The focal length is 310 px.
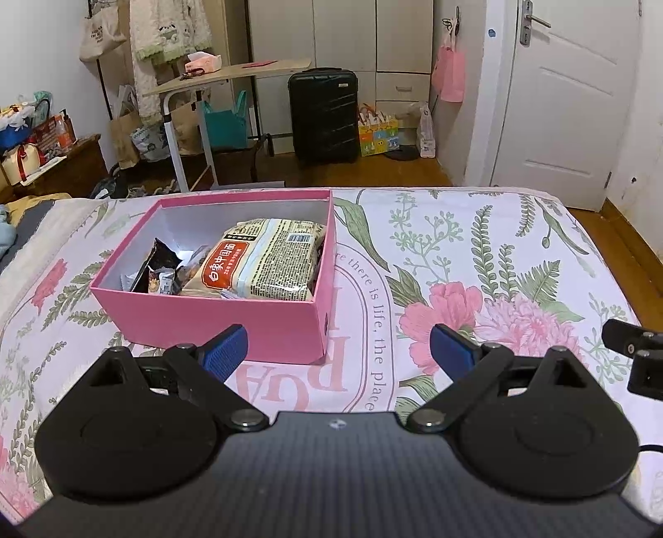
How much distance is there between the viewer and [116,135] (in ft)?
4.711

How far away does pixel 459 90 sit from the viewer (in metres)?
1.258

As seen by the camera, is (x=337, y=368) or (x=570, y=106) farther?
(x=570, y=106)

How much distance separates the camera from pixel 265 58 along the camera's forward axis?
1.467 meters

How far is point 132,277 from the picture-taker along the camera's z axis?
355 mm

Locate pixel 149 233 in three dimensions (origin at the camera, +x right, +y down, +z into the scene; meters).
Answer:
(-0.284, -0.034, 0.413)

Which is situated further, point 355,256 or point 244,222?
point 355,256

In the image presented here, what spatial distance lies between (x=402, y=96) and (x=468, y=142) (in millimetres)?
631

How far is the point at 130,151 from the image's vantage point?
150.3cm

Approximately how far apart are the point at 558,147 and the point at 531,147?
17.4 centimetres

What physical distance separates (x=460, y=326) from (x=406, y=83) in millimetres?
1738

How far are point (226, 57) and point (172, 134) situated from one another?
900 millimetres

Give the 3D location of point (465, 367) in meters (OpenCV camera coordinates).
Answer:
(0.048, 0.041, 0.100)

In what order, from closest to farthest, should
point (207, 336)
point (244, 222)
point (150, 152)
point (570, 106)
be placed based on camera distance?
point (207, 336), point (244, 222), point (570, 106), point (150, 152)

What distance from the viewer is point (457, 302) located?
391 mm

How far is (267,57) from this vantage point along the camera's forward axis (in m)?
1.465

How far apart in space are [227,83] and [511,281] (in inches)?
73.11

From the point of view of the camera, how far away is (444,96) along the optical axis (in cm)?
132.4

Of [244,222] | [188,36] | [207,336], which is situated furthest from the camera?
[188,36]

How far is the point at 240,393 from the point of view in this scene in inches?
12.07

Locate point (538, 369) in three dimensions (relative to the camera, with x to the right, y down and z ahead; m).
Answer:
(0.059, 0.033, 0.071)

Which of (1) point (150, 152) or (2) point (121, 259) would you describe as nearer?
(2) point (121, 259)

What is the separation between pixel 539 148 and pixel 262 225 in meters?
1.453
